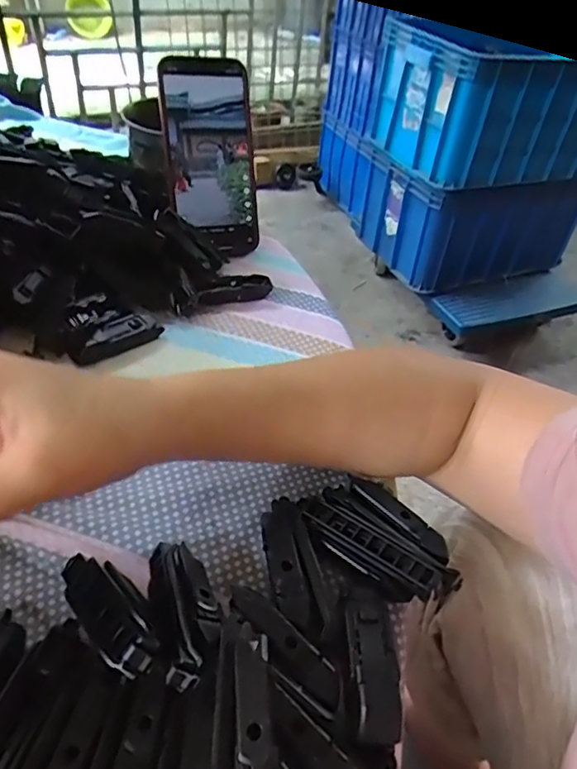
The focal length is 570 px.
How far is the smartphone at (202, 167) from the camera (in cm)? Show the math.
Edge pixels: (210, 57), (225, 255)
Physical size across the view ≈ 17.0 cm
Apparent size = sqrt((225 - 210)^2 + (255 - 57)^2) = 199 px
Depth = focal length * physical size / apparent size = 570 * 17.0 / 199 = 48.7 cm
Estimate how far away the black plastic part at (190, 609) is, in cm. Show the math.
Edge pixels: (161, 543), (193, 685)
Physical size across the view ≈ 6.2 cm
Apparent size = sqrt((193 - 161)^2 + (685 - 543)^2) = 146 px
Depth = focal length * physical size / apparent size = 570 * 6.2 / 146 = 24.2 cm
